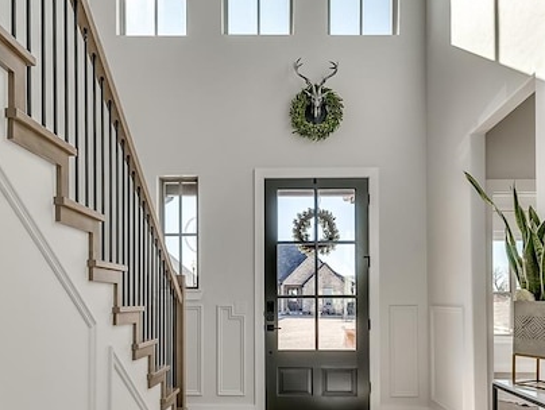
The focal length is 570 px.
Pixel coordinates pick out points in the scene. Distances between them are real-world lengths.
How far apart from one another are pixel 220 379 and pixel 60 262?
3202 mm

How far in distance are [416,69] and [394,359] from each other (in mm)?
2566

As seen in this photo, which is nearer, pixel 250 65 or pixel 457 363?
pixel 457 363

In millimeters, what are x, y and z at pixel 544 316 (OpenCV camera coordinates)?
(1157, 473, 2340)

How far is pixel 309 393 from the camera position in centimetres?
485

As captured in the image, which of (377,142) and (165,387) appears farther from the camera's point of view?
(377,142)

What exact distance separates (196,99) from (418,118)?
1986 mm

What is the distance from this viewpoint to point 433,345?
4675 millimetres

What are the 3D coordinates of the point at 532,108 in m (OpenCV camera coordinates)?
(1.94, -0.72, 4.21)

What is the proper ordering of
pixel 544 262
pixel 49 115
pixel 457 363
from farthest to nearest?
pixel 49 115 > pixel 457 363 > pixel 544 262

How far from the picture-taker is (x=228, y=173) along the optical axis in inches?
200

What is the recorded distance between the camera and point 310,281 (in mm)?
4945

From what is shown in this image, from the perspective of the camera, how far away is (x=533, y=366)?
21.7ft

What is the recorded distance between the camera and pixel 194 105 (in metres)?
5.16

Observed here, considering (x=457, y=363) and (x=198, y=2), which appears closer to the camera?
(x=457, y=363)

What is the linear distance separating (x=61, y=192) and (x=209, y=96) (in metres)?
3.34

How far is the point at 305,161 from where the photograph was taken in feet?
16.6

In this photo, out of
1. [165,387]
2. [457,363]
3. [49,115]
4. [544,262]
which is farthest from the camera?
[49,115]

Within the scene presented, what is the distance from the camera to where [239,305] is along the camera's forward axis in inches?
194

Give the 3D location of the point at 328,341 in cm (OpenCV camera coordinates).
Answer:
(49, 120, 490)

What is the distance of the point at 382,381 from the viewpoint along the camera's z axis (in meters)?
4.79

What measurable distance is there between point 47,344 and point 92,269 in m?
0.41

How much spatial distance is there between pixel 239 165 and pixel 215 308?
127 centimetres
